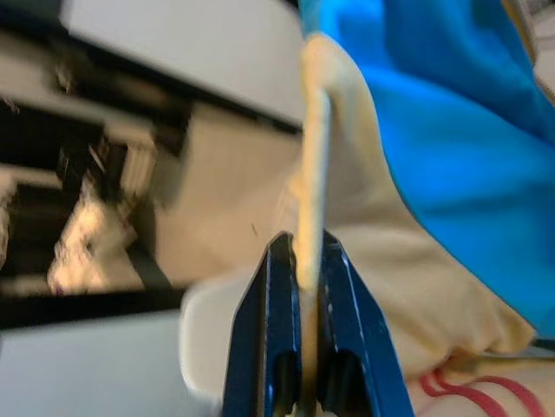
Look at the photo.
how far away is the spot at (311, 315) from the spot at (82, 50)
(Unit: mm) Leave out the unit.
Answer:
1117
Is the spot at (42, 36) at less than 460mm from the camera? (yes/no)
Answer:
No.
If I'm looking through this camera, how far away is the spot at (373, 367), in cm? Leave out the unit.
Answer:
6.4
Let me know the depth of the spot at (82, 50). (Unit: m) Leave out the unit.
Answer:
0.946
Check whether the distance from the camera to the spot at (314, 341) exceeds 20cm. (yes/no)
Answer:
No.
